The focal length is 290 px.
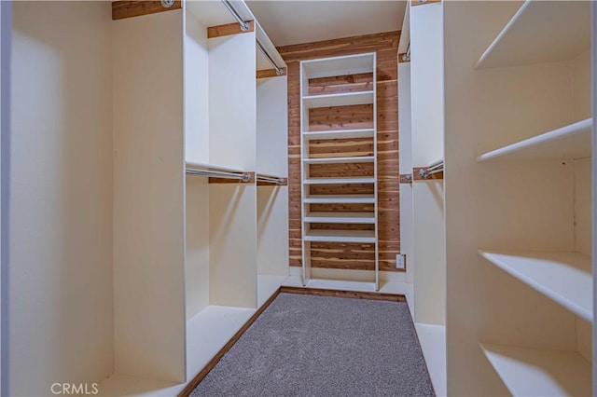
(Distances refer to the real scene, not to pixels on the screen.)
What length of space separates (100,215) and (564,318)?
1930mm

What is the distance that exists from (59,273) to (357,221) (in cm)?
193

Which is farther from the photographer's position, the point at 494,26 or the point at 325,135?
the point at 325,135

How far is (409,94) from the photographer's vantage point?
8.67 ft

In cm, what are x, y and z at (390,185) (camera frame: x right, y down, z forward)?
(86, -12, 274)

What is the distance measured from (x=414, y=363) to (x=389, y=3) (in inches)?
101

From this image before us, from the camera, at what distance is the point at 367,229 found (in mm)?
2754

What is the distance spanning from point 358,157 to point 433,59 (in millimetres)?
1066

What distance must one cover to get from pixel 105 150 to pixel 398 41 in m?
2.61

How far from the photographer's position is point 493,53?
103cm

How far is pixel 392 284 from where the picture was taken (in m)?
2.61

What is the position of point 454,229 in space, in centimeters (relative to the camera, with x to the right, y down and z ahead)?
(62, 12, 117)

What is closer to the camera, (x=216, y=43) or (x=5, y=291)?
(x=5, y=291)

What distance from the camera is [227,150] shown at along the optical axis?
2.16 meters

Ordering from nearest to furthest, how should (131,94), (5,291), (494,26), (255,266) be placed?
(5,291), (494,26), (131,94), (255,266)

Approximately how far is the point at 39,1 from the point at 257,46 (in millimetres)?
1499

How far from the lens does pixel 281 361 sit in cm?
152

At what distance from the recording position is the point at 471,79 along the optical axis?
116 centimetres

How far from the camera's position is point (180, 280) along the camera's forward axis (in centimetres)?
135

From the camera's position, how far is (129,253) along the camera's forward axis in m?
1.40

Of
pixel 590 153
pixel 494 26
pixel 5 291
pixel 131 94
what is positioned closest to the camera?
pixel 5 291

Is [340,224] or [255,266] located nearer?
[255,266]

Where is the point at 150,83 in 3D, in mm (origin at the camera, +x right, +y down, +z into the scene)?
(-703, -547, 1387)
